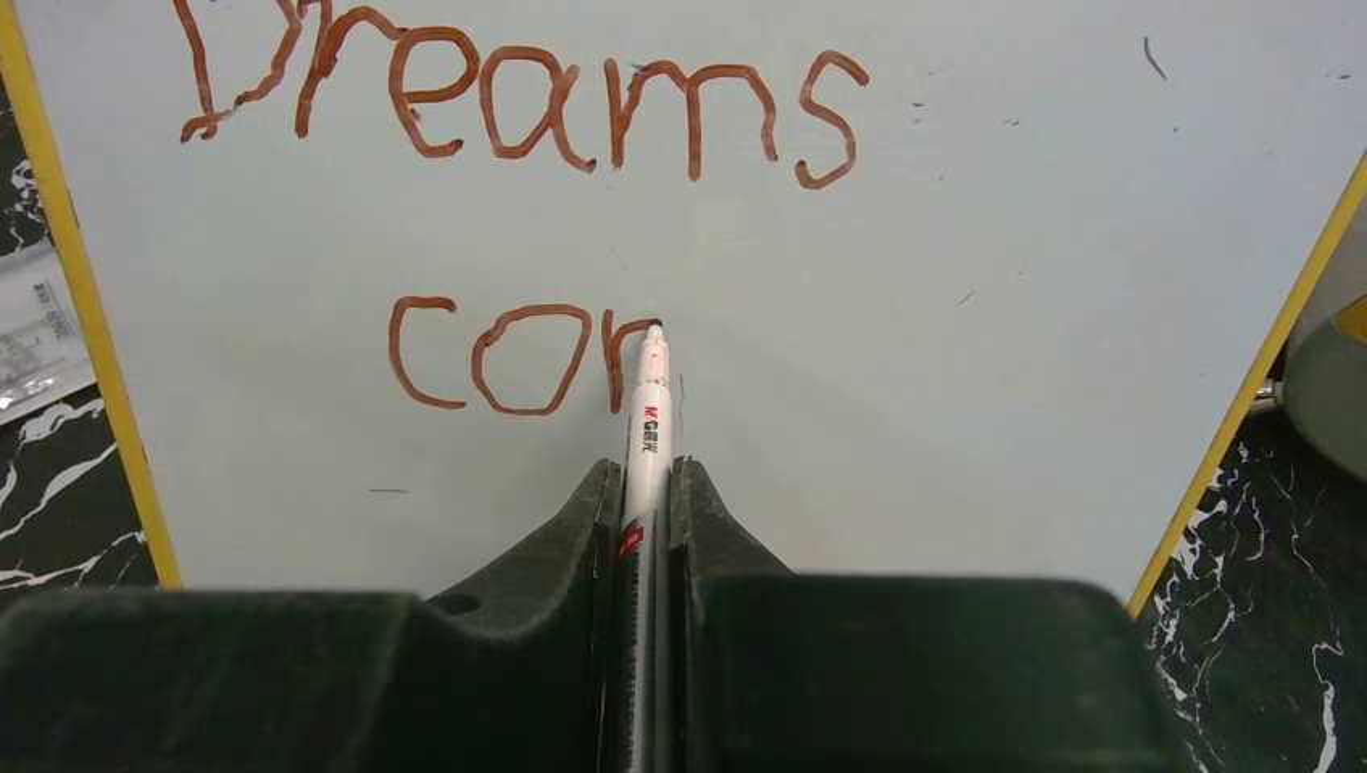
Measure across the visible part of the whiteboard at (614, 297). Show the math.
Real size ≈ 34.5 cm
Endpoints: (100, 297), (1287, 297)
Size in pixels = 1287 - 100 = 1187 px
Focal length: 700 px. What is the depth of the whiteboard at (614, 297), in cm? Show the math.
Distance = focal length · real size / size in pixels = 700 · 34.5 / 1187 = 20.3 cm
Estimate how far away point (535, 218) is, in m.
0.18
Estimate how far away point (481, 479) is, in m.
0.22
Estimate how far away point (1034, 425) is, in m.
0.23
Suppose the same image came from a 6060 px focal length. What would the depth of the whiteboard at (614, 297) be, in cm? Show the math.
Distance = focal length · real size / size in pixels = 6060 · 34.5 / 1187 = 176.1 cm
